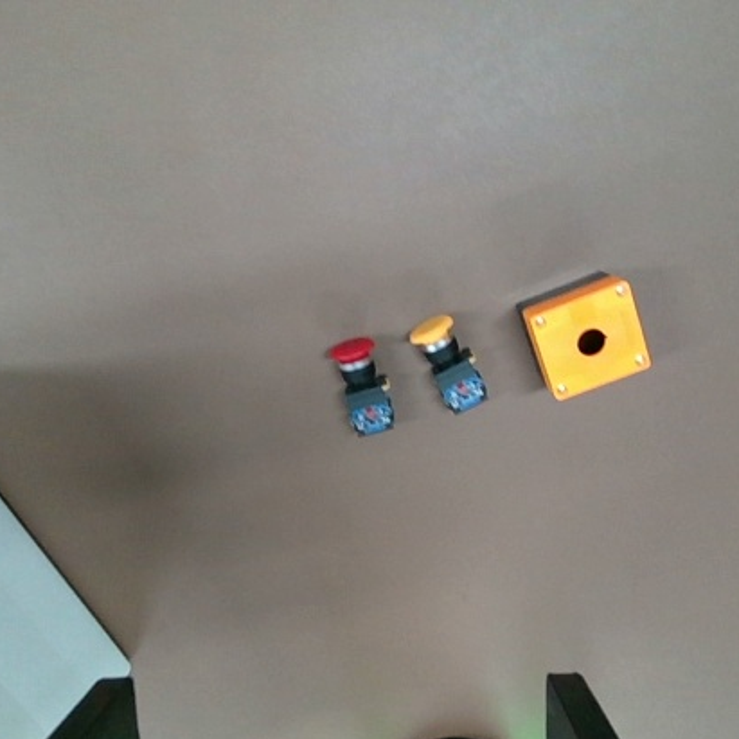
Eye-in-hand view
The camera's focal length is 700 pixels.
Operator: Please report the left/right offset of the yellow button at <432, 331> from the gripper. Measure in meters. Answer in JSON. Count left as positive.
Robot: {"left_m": -0.051}
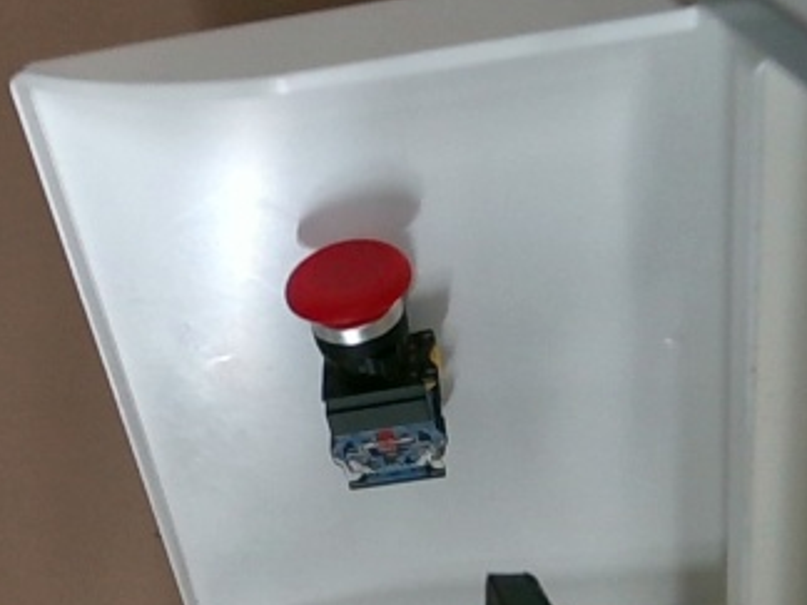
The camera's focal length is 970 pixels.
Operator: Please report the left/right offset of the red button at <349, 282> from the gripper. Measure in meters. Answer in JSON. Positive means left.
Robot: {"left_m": -0.038}
